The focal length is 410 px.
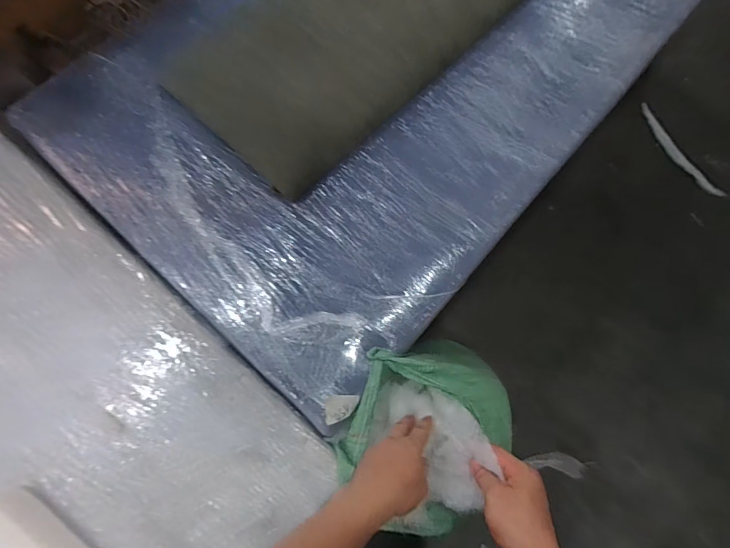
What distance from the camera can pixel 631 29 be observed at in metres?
0.829

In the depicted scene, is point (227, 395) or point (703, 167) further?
point (703, 167)

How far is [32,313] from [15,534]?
0.324 metres

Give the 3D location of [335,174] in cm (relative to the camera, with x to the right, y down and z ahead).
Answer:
(-5.2, -17.6, 72.2)

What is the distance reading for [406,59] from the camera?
2.465 feet

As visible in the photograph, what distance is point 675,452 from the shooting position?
117.4 cm

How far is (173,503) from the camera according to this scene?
1.873 ft

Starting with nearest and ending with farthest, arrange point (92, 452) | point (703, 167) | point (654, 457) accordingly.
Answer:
point (92, 452) → point (654, 457) → point (703, 167)

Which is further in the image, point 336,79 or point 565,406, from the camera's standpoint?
point 565,406

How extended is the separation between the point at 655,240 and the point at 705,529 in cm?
81.4

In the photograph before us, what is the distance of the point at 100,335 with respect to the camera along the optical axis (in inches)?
26.02

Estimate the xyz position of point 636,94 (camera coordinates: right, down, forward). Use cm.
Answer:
(106.0, -70.2, 158.8)

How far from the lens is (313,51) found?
0.711 metres

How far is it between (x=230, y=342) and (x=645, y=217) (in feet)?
4.380

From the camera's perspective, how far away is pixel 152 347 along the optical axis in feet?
2.122

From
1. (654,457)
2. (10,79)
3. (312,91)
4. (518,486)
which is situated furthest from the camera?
(654,457)

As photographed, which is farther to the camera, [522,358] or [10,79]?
[522,358]

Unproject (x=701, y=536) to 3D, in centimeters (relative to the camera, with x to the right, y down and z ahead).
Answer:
(89.3, 69.6, 107.9)

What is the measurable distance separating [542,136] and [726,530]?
1.157 meters

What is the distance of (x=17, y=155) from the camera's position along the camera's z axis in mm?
776

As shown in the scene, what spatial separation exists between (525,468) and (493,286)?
3.305 ft

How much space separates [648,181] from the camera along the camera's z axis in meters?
1.365

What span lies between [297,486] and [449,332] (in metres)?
0.948
